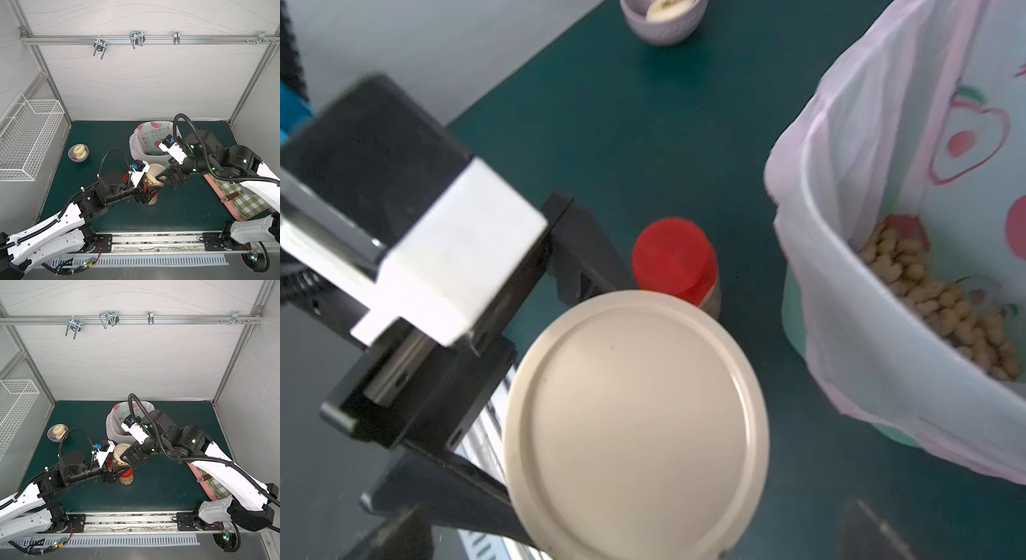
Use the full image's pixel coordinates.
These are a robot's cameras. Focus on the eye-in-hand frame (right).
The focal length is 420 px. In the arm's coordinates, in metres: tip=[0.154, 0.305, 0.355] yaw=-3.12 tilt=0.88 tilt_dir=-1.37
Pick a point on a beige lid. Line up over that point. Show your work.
Beige lid: at (635, 438)
Going straight down, the gripper lands at: (648, 521)
Offset right in the image ≈ -0.003 m
Offset up in the image ≈ 0.020 m
Image right, in the arm's axes = (cos(yaw), sin(yaw)) = (cos(-3.12), sin(-3.12)) = (-1.000, -0.022)
Image up, in the arm's axes = (-sin(yaw), cos(yaw)) = (0.022, -1.000)
Move = offset right * image right + offset up * image up = -0.003 * (-1.000, -0.022) + 0.020 * (0.022, -1.000) = (0.003, -0.020) m
Goal = tip + move = (0.154, 0.305) + (0.003, -0.020) = (0.157, 0.285) m
Distance to move = sqrt(0.003^2 + (-0.020)^2) = 0.02022 m
Lined up already (within 0.02 m)? 0.02022 >= 0.02, so no
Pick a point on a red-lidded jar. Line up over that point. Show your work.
Red-lidded jar: at (673, 261)
Going straight down, the gripper lands at: (648, 521)
Offset right in the image ≈ -0.008 m, ignoring height (the point only appears right of the landing spot because of the viewpoint)
Offset up in the image ≈ 0.164 m
Image right, in the arm's axes = (cos(yaw), sin(yaw)) = (cos(-3.12), sin(-3.12)) = (-1.000, -0.022)
Image up, in the arm's axes = (-sin(yaw), cos(yaw)) = (0.022, -1.000)
Move = offset right * image right + offset up * image up = -0.008 * (-1.000, -0.022) + 0.164 * (0.022, -1.000) = (0.012, -0.164) m
Goal = tip + move = (0.154, 0.305) + (0.012, -0.164) = (0.166, 0.141) m
Distance to move = sqrt(0.012^2 + (-0.164)^2) = 0.164 m
Lined up already (within 0.02 m)? 0.164 >= 0.02, so no
